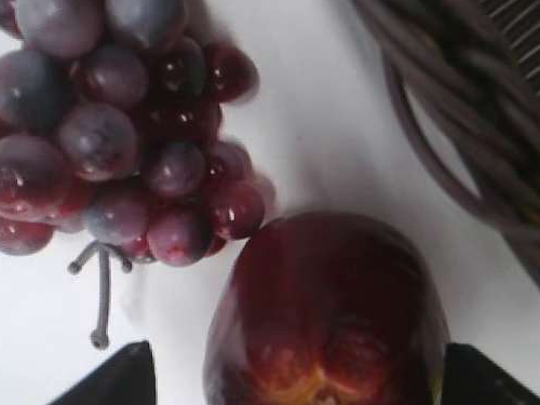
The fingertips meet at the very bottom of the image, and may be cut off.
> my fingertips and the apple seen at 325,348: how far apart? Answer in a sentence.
The gap between the jaw tips and the apple seen at 325,348 is about 17 mm.
